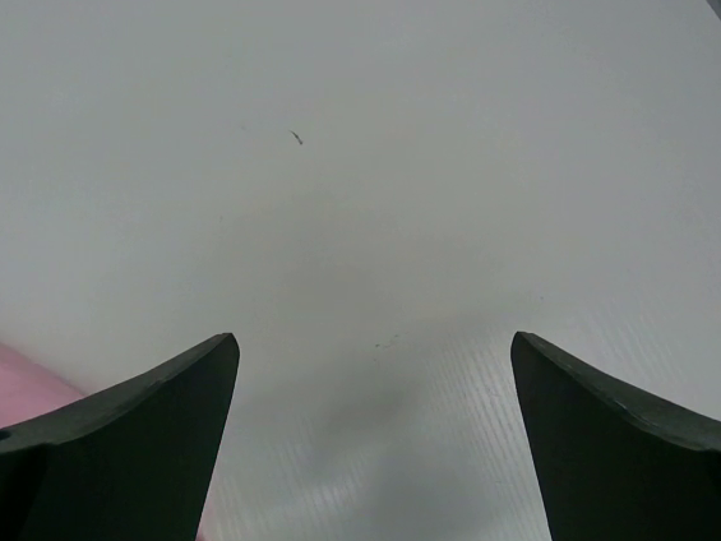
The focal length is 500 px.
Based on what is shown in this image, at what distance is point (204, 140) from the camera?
1.090ft

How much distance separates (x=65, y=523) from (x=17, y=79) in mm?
390

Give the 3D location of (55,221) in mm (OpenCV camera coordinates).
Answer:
(-195, -31, 324)

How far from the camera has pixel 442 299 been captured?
28.7 centimetres

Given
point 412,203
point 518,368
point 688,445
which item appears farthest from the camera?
point 412,203

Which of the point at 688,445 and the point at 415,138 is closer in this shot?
the point at 688,445

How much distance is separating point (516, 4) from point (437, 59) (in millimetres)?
72

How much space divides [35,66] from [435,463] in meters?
0.38

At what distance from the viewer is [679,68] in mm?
322

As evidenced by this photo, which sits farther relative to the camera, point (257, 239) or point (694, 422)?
point (257, 239)

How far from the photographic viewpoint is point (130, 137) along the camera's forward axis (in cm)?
33.8

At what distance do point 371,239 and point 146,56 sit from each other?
212 millimetres

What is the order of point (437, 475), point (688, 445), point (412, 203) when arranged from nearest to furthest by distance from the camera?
point (688, 445) → point (437, 475) → point (412, 203)

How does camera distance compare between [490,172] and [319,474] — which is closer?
[319,474]

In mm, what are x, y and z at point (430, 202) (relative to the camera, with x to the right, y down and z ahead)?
(43, -42, 306)

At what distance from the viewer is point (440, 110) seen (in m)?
0.32

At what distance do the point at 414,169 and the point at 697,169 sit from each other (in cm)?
17.4

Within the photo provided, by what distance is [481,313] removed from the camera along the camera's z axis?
0.28 meters

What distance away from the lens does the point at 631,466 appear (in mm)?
79

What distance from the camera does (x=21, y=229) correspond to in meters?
0.32

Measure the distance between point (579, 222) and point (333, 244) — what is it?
149 millimetres

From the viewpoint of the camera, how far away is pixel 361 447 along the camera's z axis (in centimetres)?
26.7

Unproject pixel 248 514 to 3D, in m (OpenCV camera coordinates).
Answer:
(-0.060, 0.131, 0.263)
